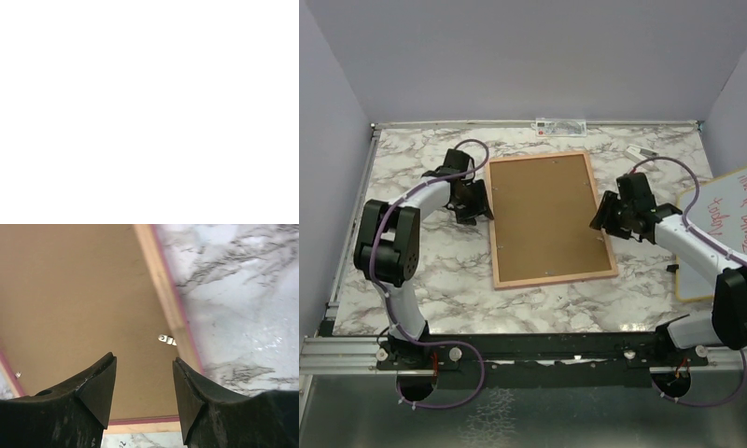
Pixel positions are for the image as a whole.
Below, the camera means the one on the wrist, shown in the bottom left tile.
Question: How far is the metal clip at (167, 339) displaced sideways from the gripper fingers?
[A] left 2.5 cm [B] right 2.5 cm
Answer: [B]

Question: How far to go forward till I'm level with the metal clip at (167, 339)?
[A] 2.2 cm [B] 3.5 cm [C] 5.5 cm
Answer: [C]

